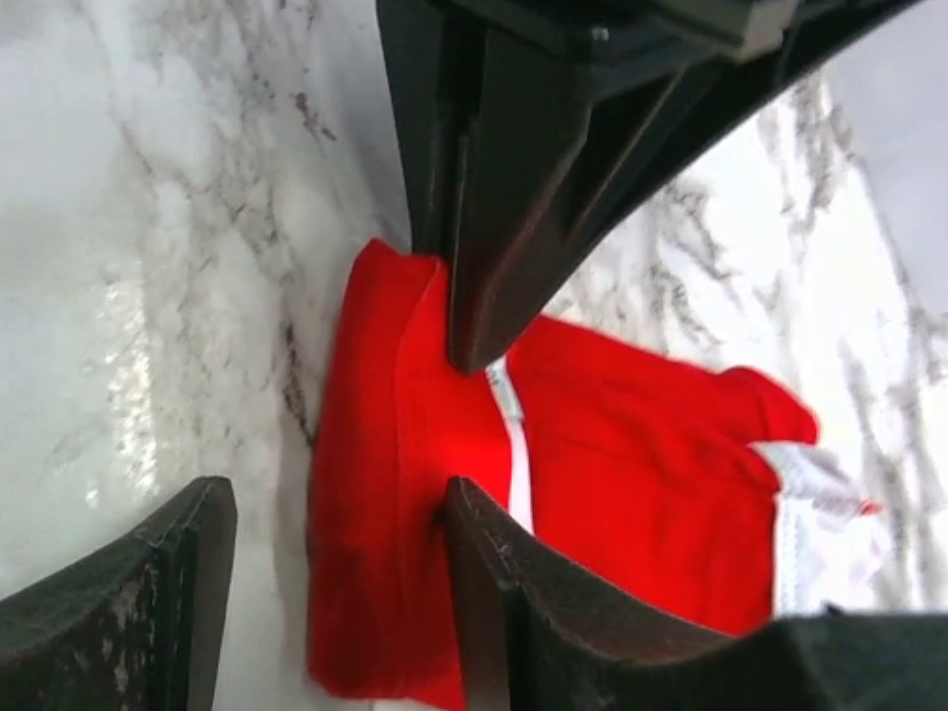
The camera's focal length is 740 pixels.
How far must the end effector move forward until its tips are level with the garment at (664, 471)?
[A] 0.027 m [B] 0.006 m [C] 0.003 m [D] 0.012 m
[A] 0.027 m
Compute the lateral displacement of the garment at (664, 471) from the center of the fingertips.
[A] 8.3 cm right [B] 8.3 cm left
[A] 8.3 cm right
